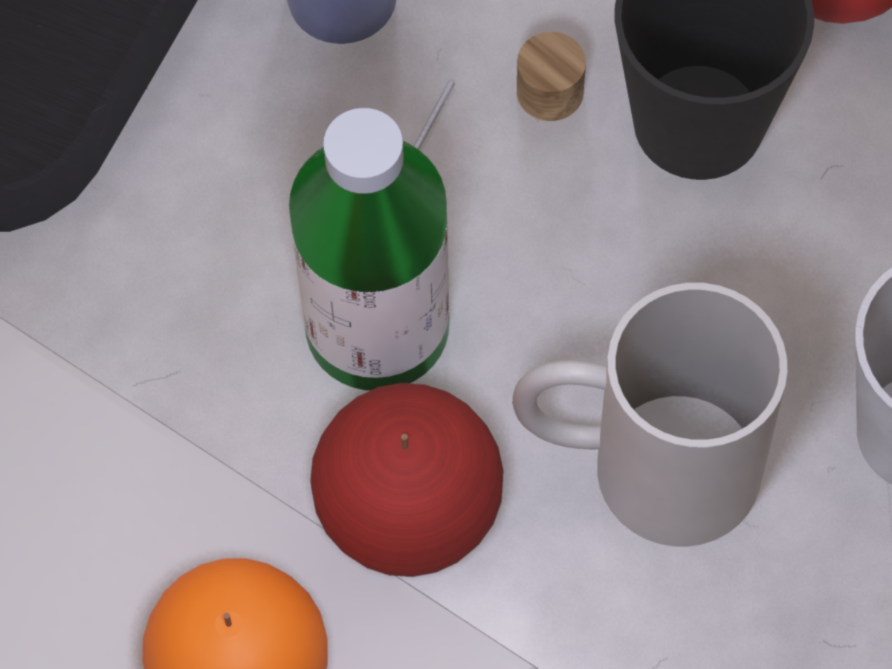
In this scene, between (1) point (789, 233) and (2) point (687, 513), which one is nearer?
(2) point (687, 513)

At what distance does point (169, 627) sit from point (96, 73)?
29.0cm

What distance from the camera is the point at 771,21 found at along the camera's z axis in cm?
124.9

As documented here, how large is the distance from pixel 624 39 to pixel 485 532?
213 mm

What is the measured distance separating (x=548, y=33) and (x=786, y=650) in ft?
0.964

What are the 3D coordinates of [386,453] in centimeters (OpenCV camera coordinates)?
(-2.3, 4.7, 115.2)

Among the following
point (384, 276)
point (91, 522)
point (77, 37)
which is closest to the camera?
point (384, 276)

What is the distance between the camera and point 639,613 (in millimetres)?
1199

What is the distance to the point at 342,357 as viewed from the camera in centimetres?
121.6

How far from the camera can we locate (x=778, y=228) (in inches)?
50.04

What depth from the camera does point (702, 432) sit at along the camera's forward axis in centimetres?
122.8

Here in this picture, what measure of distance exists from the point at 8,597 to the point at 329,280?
198 millimetres

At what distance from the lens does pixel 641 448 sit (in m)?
1.130

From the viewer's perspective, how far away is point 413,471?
1149 millimetres

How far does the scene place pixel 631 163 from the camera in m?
1.285

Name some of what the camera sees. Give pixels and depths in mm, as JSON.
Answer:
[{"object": "mug", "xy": [681, 389], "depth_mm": 1228}, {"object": "cylinder", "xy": [551, 76], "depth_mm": 1272}]

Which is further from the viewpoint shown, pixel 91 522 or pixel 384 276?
pixel 91 522

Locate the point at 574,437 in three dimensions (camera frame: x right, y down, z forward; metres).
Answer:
(0.053, 0.043, 1.199)
